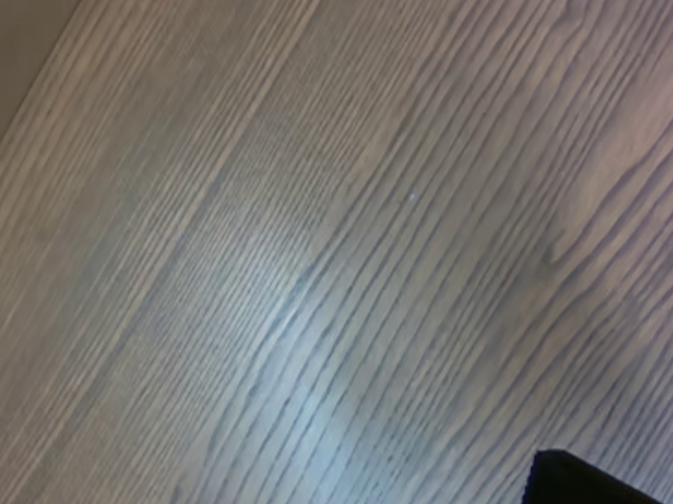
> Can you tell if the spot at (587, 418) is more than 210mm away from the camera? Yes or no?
Yes
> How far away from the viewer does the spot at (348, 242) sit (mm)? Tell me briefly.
Somewhere near 389mm.
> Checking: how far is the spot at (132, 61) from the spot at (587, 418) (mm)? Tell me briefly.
Roughly 373mm.
